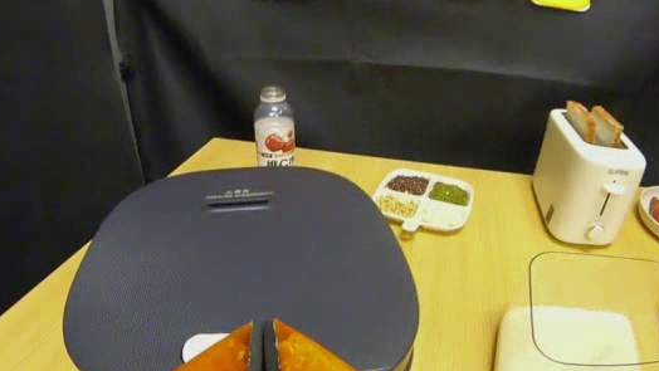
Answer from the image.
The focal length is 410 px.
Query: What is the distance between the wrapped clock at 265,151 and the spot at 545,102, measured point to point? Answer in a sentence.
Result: No wrapped clock in view, so I can't say.
Query: Where in the image do you see a cooker, and how far from the camera (in cm)?
Result: 242,271, 20.1 cm
Query: Where in the image do you see the counter, and how far from the camera (in cm)?
Result: 470,289, 45.1 cm
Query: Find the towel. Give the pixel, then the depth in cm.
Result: I can't tell, because I don't see any towel.
